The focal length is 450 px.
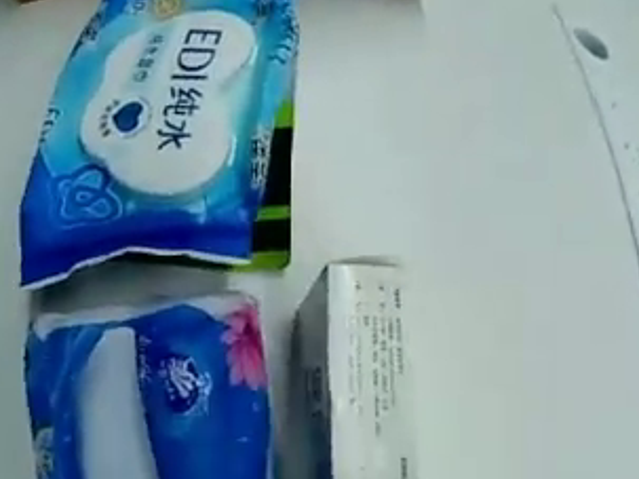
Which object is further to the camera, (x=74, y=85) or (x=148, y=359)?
(x=74, y=85)

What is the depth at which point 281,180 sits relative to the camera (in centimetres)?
20.4

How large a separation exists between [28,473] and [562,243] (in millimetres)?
310

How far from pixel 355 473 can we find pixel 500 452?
4.37 inches

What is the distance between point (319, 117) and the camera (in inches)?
9.41

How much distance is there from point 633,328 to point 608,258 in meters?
0.05

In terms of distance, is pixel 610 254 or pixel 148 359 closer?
pixel 148 359

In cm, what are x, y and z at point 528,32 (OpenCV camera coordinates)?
(16.3, -18.1, 31.5)

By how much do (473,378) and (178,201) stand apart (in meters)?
0.16

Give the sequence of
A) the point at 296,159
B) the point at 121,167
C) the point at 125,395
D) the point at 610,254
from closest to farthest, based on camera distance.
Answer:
the point at 125,395, the point at 121,167, the point at 296,159, the point at 610,254

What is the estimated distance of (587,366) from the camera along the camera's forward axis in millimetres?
215

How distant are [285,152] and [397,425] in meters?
0.13

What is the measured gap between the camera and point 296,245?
209 millimetres

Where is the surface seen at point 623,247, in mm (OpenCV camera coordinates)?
(203, -3, 253)

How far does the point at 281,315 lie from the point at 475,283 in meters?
0.10

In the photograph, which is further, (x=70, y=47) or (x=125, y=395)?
(x=70, y=47)

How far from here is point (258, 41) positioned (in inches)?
8.15

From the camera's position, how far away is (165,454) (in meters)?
0.12

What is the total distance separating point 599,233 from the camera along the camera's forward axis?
0.25 meters

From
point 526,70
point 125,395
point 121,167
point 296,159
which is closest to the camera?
point 125,395

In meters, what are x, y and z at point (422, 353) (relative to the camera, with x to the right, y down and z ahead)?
(0.048, 0.053, 0.201)

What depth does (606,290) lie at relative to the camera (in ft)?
0.78

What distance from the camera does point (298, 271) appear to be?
0.672 feet
